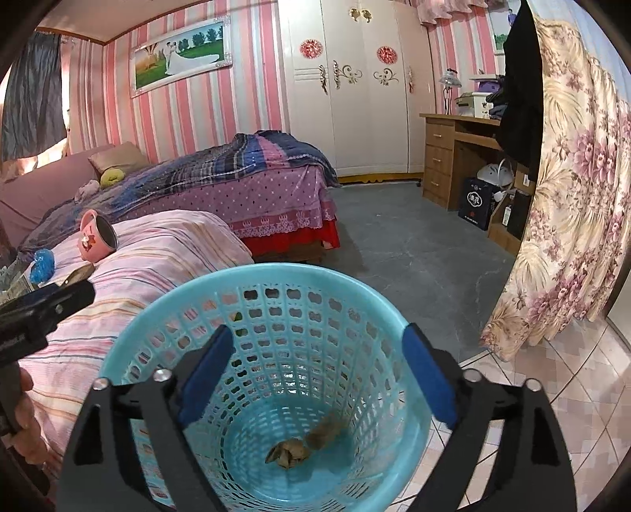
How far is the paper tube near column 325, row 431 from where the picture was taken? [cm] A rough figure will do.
28
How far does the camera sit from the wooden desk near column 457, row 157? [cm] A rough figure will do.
141
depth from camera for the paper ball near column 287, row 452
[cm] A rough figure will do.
25
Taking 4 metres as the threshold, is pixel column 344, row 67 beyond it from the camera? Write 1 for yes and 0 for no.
0
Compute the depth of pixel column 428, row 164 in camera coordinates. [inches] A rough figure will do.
68
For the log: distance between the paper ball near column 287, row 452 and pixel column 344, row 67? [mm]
2527
